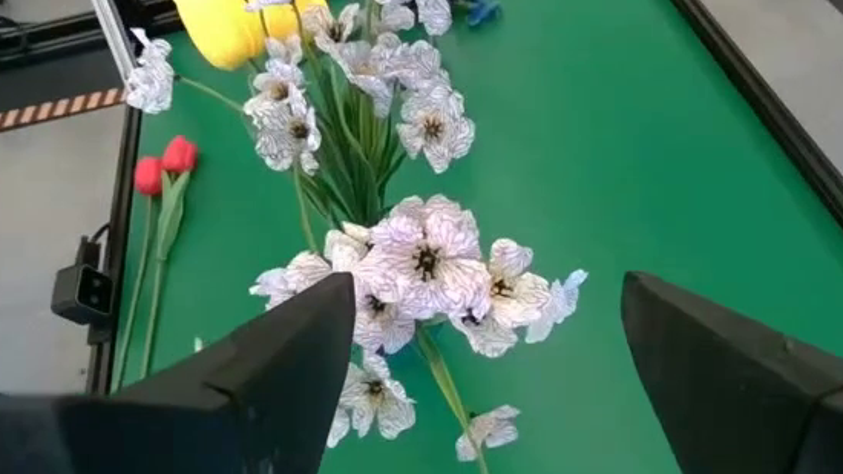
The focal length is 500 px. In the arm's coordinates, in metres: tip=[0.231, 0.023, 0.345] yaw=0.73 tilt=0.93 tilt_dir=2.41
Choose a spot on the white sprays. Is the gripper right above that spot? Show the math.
White sprays: at (414, 267)
Going straight down, the gripper lands at: (516, 464)
Error right in the picture: about -0.024 m
Error up in the picture: about 0.026 m
Picture right, in the arm's axes = (cos(yaw), sin(yaw)) = (cos(0.73), sin(0.73)) = (0.745, 0.667)
Picture up, in the arm's axes = (-sin(yaw), cos(yaw)) = (-0.667, 0.745)
Move = error right * picture right + error up * picture up = -0.024 * (0.745, 0.667) + 0.026 * (-0.667, 0.745) = (-0.035, 0.003) m
Target = tip + move = (0.231, 0.023) + (-0.035, 0.003) = (0.196, 0.026) m
Distance to move = sqrt((-0.035)^2 + 0.003^2) = 0.035 m
Lined up (within 0.02 m)? 0.035 >= 0.02, so no
